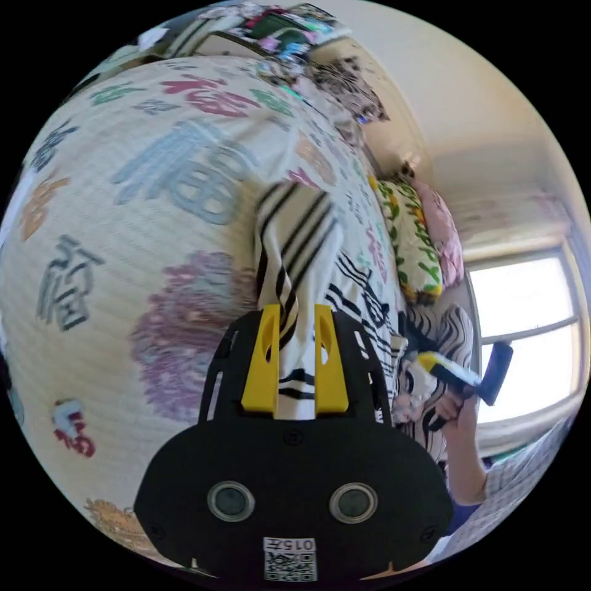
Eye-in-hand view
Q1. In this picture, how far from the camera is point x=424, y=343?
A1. 83.5 centimeters

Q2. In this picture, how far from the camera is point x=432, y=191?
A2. 104.9 centimeters

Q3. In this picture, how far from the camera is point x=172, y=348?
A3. 12.0 centimeters

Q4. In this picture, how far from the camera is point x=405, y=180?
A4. 122.6 centimeters

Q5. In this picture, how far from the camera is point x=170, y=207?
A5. 12.5 centimeters

